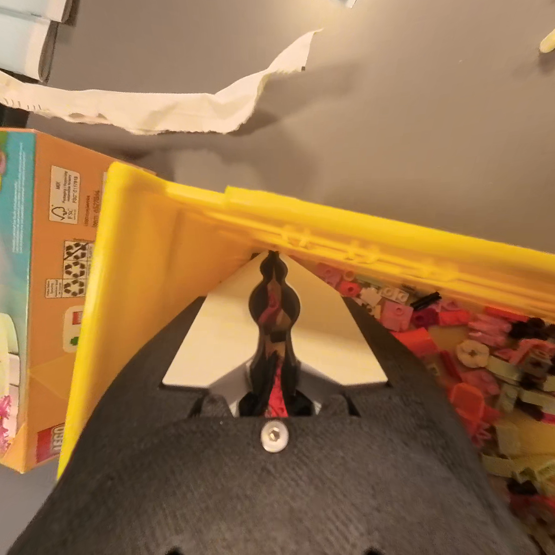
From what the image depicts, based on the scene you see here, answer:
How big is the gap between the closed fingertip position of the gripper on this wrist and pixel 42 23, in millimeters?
253

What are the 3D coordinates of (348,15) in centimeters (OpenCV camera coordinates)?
(4.2, -15.6, 13.9)

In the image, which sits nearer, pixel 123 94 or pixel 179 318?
pixel 179 318

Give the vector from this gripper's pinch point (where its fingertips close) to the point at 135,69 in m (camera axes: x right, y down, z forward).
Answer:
(-0.104, -0.136, 0.017)

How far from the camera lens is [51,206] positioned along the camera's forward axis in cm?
12.4

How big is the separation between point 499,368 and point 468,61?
0.560 ft

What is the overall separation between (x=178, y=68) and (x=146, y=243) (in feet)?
0.531

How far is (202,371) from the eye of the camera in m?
0.068

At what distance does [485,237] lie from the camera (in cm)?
13.4

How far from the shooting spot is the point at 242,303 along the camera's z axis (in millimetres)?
92

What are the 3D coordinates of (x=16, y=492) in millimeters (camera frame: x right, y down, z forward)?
(-266, 220, 237)

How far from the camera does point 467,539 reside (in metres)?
0.038

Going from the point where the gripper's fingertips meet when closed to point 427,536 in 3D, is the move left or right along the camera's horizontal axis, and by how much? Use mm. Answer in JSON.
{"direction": "right", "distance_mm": 24}

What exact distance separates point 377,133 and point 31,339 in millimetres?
229

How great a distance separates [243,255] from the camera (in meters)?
0.148

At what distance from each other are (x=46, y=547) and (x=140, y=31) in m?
0.261

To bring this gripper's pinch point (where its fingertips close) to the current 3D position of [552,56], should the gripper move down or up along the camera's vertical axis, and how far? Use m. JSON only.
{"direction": "up", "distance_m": 0.100}

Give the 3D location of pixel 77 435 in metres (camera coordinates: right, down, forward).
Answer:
(-0.065, 0.051, 0.075)

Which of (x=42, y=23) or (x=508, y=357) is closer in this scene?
(x=508, y=357)

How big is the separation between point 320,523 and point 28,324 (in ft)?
0.544

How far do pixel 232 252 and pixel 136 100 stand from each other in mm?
131

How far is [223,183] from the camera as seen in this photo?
0.164m

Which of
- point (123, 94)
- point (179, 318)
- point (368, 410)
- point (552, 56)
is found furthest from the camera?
point (123, 94)

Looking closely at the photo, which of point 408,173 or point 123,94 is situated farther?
point 123,94

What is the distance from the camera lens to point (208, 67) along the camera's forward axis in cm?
15.9

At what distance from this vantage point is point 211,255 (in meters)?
0.114

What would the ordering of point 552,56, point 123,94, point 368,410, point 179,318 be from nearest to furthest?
point 368,410 < point 179,318 < point 552,56 < point 123,94
